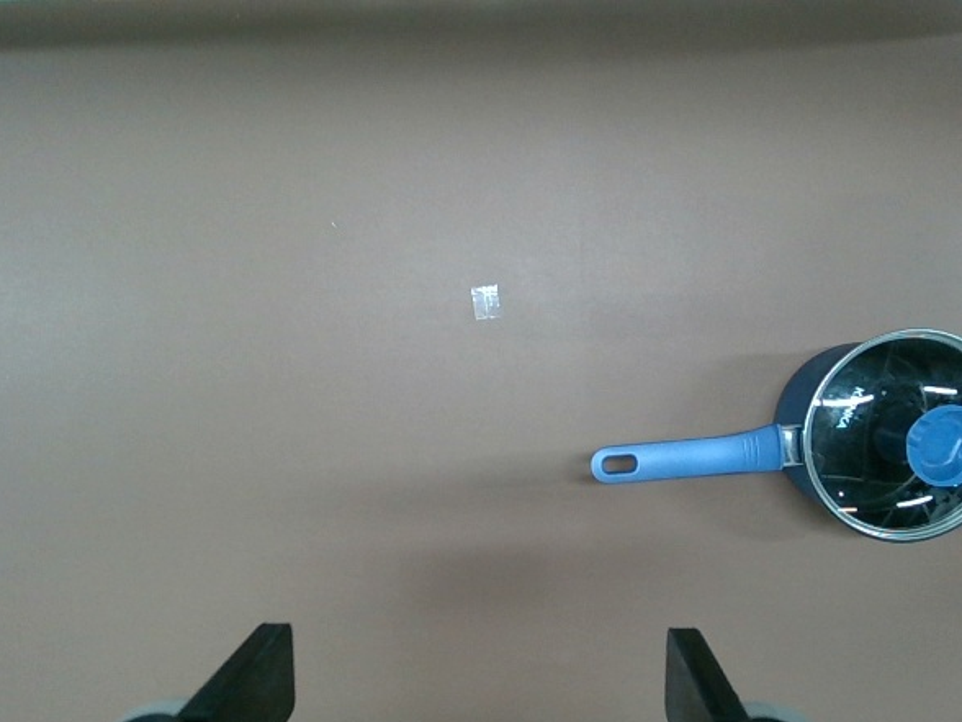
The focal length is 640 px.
The gripper lines up with the lid by moving to the right.
In image terms, to be aligned with the gripper, the blue knob must travel to the left.
best vertical move in the frame to get away from the lid: down
